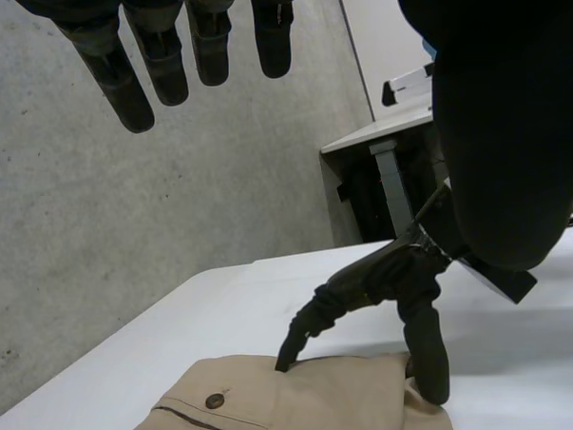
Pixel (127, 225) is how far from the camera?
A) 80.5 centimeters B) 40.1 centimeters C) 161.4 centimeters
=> A) 80.5 centimeters
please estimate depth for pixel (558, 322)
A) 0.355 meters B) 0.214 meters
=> A) 0.355 meters
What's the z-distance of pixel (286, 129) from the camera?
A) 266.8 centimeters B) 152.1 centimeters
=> B) 152.1 centimeters
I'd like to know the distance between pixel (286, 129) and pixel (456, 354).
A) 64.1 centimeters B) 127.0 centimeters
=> B) 127.0 centimeters
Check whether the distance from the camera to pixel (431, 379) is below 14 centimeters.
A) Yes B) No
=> B) No
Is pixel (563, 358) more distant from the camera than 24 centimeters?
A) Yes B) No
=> A) Yes
